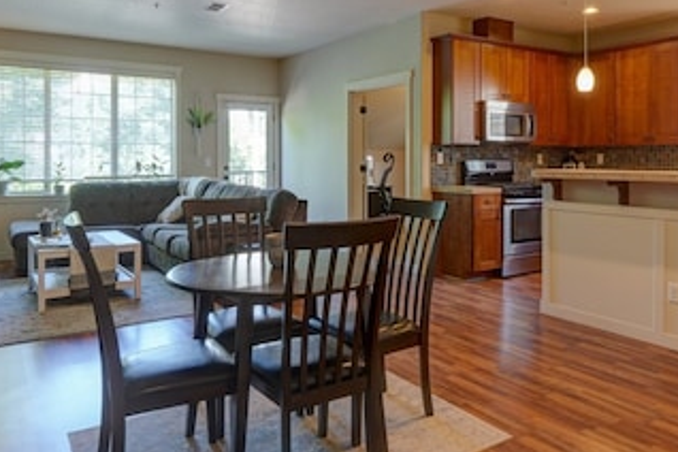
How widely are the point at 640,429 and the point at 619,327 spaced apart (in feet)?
4.65

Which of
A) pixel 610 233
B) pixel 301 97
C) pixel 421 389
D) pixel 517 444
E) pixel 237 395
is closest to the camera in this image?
pixel 237 395

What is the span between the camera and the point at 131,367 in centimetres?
222

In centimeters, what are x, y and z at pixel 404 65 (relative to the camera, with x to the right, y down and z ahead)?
(71, -173, 620)

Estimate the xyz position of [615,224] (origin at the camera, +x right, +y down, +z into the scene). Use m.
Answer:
(1.89, -0.01, 3.91)

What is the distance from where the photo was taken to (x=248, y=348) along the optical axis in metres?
2.18

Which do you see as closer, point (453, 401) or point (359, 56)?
point (453, 401)

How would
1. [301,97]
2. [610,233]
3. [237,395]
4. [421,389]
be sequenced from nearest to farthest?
[237,395], [421,389], [610,233], [301,97]

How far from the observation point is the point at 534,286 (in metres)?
5.53

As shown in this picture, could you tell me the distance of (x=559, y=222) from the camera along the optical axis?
4316 millimetres

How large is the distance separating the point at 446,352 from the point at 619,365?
3.33 feet

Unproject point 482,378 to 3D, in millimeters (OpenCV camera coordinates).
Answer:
(811, 832, 3319)

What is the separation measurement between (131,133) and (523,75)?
5.02 meters

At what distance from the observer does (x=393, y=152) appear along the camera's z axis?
314 inches

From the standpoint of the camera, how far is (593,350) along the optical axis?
368 centimetres

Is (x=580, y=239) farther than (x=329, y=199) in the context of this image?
No

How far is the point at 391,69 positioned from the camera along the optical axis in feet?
21.0

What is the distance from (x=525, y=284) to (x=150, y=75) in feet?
18.0

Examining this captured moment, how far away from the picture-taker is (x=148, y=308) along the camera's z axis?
4946 mm

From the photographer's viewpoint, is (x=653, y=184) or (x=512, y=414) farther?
(x=653, y=184)

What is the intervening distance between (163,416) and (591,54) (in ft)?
19.4

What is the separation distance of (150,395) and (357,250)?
0.85 m

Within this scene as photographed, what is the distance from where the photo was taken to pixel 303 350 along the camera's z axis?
7.02 feet
